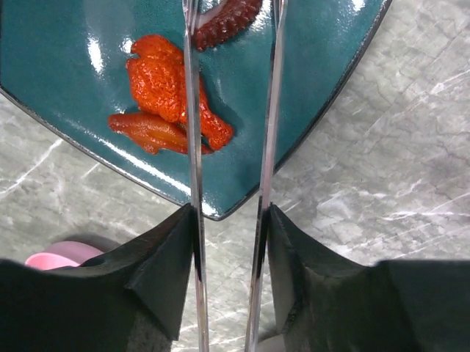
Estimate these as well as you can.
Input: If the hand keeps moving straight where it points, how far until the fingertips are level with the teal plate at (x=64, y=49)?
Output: approximately 81 mm
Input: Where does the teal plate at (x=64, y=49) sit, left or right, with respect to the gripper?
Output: left
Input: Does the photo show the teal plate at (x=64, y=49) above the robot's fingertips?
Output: yes
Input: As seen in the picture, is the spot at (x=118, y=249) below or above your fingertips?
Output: below
